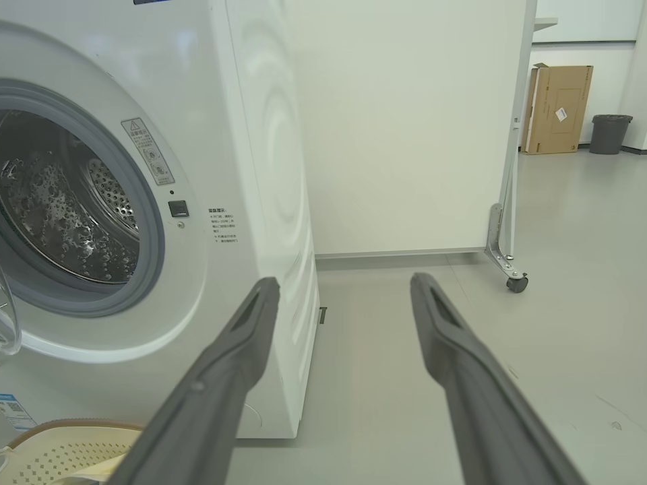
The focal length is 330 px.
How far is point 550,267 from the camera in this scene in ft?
3.456

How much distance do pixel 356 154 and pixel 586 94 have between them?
8.043 feet

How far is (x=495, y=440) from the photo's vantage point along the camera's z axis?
0.061m

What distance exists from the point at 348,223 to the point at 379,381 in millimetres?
523

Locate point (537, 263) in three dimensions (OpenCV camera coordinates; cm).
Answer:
(72.4, 7.3, 108.6)

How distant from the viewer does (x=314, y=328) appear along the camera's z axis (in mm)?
850

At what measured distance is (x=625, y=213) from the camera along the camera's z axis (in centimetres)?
137.7

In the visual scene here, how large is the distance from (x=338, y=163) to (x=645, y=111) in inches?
114.86

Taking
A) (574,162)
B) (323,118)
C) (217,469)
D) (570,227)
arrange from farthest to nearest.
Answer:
(574,162), (570,227), (323,118), (217,469)

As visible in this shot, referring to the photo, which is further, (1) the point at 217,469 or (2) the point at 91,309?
(2) the point at 91,309

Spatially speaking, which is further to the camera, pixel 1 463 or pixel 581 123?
pixel 581 123

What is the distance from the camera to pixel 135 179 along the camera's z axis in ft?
1.358

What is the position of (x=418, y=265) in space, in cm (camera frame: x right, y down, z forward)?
(33.2, 8.0, 116.0)

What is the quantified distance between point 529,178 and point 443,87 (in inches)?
57.41

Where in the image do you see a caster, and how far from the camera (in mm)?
(516, 282), 940 mm

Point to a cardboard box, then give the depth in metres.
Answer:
(556, 107), 2.374 metres

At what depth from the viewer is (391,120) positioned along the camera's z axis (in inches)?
37.26

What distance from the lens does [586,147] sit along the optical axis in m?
2.614

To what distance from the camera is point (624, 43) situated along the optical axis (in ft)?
7.905

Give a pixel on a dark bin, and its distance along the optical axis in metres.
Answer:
(609, 133), 2.444 metres
